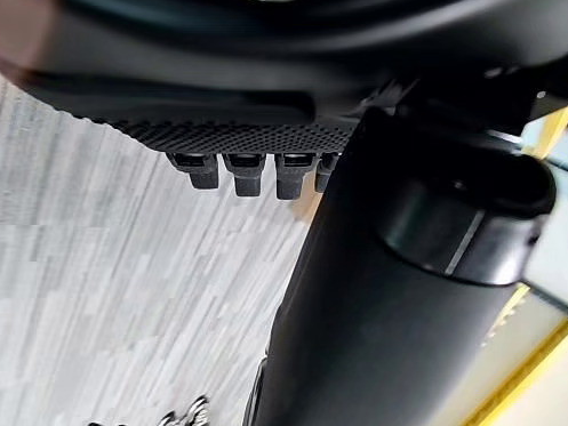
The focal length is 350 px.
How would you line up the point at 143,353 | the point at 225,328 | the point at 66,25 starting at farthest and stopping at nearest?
1. the point at 225,328
2. the point at 143,353
3. the point at 66,25

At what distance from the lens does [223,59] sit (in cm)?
5.0

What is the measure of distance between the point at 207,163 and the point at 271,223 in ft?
3.693

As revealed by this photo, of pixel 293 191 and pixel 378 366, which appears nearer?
pixel 378 366

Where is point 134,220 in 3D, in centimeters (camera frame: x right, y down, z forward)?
(-34.9, 2.0, 79.7)

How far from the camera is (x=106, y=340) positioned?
963 millimetres

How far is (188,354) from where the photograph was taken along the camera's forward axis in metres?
1.369

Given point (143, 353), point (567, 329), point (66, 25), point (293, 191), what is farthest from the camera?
point (567, 329)

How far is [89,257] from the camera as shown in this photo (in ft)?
2.503

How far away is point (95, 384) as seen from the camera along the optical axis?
103.5cm

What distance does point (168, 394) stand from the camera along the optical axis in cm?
143.6

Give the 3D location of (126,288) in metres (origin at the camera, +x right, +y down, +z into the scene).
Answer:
(-0.419, 0.202, 0.903)

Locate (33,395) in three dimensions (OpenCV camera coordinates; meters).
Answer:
(-0.651, 0.476, 0.869)

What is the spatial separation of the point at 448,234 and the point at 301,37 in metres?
0.032

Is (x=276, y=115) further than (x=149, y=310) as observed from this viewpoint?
No

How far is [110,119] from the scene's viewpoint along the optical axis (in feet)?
0.218

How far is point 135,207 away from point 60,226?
156mm

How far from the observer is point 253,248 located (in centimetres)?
127.6

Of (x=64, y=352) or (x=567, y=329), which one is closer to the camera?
(x=64, y=352)

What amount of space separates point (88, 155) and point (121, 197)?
127mm

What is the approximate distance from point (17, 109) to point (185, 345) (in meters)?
1.037

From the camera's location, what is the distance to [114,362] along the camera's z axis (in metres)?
1.045

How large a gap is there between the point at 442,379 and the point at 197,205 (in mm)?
911
